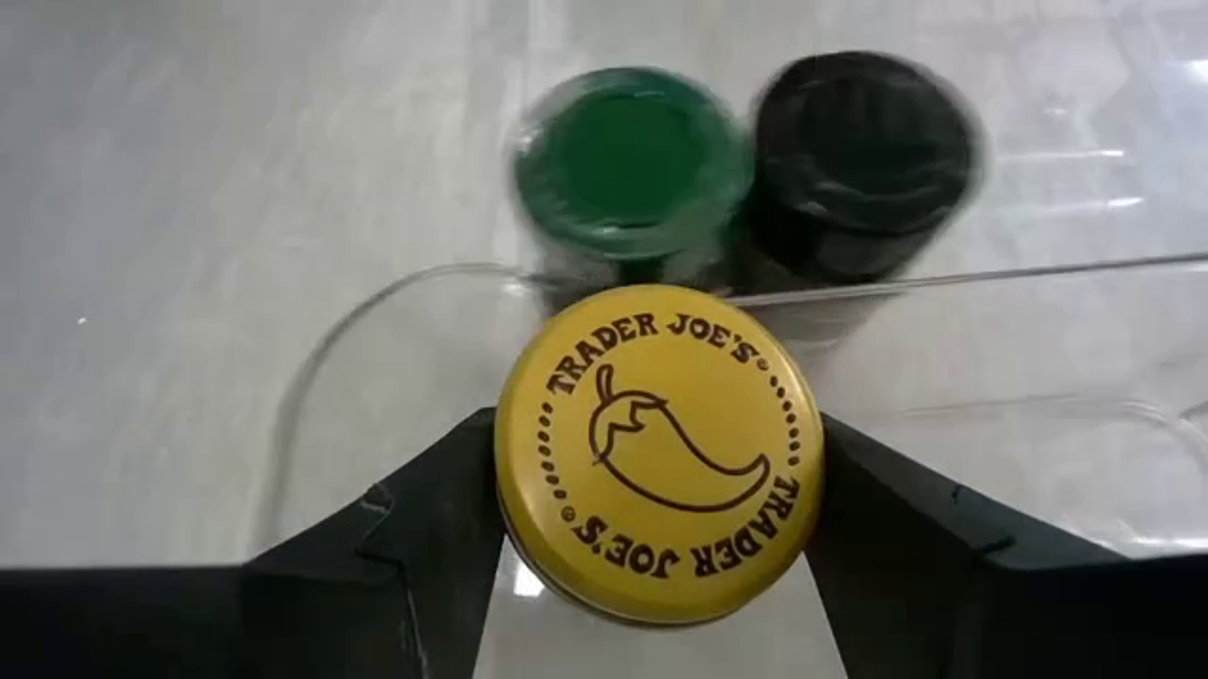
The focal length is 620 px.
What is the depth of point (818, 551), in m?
0.093
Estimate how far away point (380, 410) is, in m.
0.211
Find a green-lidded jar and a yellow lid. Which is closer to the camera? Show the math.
Green-lidded jar: at (631, 161), depth ≈ 11.5 cm
Yellow lid: at (661, 425), depth ≈ 8.8 cm
Depths: 8.8 < 11.5
Closer to the camera: yellow lid
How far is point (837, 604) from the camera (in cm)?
8.9
